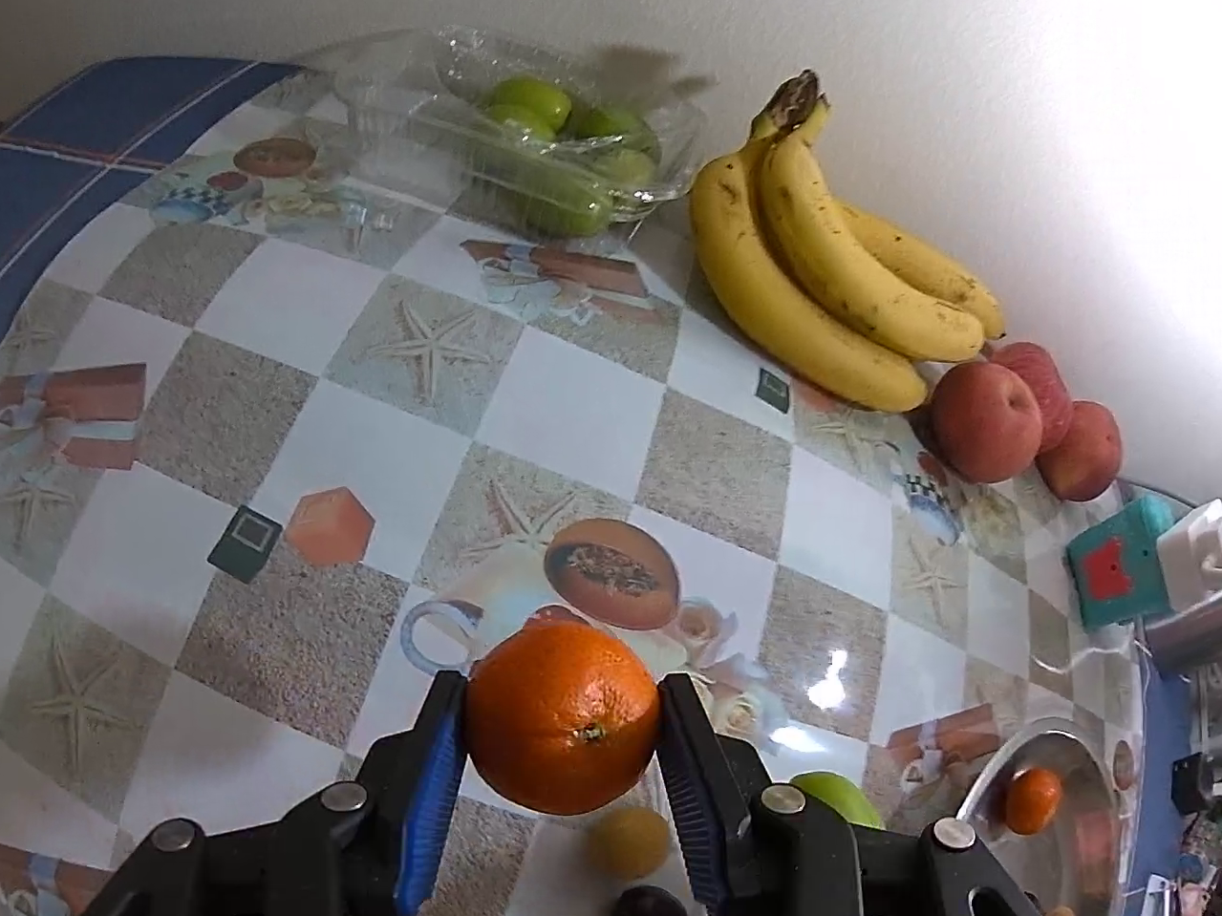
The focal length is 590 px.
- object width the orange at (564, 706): 3.7 centimetres
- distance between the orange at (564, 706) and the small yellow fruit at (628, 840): 9.1 centimetres
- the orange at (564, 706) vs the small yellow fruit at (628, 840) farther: The small yellow fruit
